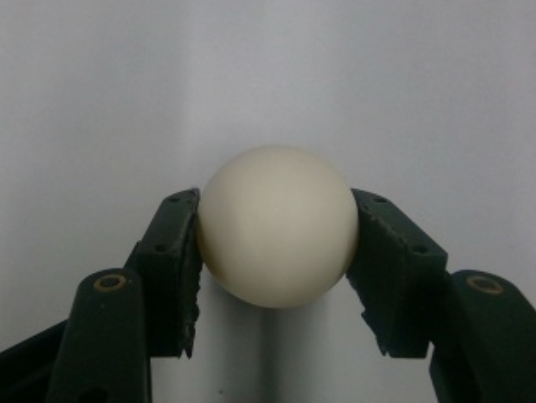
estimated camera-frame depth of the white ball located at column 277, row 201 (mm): 72
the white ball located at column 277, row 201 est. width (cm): 3.3
